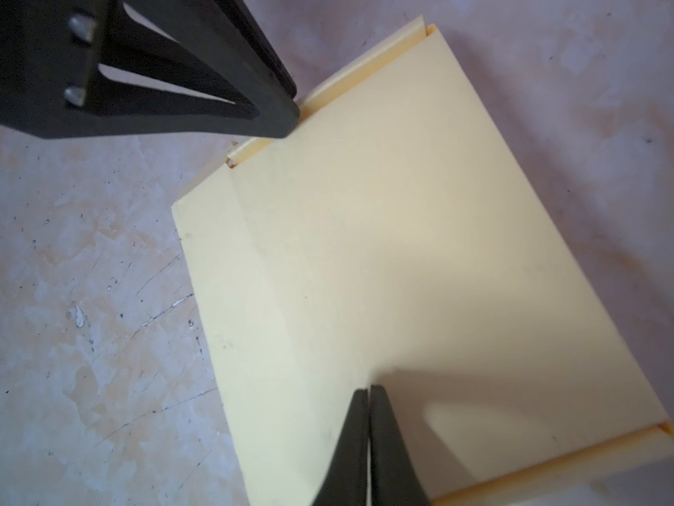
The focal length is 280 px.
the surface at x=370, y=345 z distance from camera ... 4 in
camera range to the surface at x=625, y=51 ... 4 in
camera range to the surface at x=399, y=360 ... 4 in
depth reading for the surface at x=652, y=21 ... 4 in
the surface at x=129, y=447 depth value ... 8 in
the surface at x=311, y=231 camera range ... 5 in
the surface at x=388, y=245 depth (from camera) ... 4 in
